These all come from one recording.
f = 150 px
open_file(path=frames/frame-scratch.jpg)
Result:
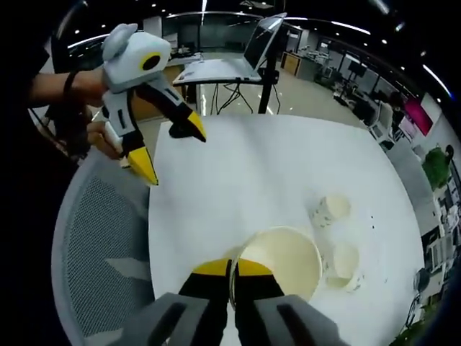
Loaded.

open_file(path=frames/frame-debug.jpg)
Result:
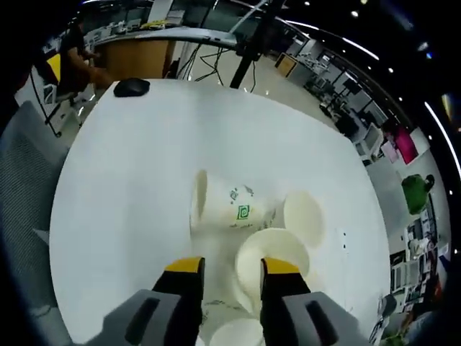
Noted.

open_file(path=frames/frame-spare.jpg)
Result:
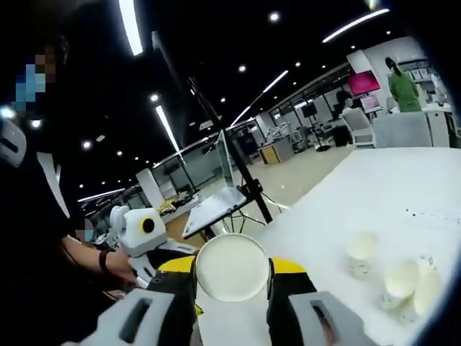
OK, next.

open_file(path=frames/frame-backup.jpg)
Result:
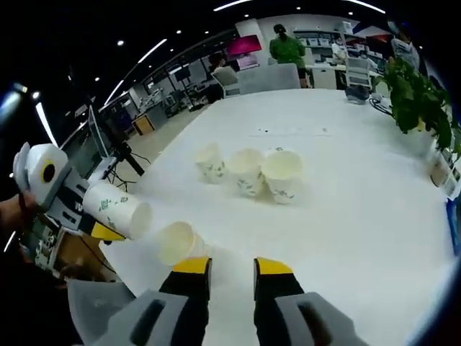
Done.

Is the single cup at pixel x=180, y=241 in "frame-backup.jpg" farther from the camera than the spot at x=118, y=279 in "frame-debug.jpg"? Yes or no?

Yes.

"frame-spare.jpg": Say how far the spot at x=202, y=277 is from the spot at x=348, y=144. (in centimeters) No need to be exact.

382 cm.

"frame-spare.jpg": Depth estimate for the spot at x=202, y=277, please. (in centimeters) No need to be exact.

9 cm.

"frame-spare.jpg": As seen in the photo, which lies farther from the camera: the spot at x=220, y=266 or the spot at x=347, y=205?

The spot at x=347, y=205.

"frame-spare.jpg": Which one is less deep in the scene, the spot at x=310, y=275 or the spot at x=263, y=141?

The spot at x=310, y=275.

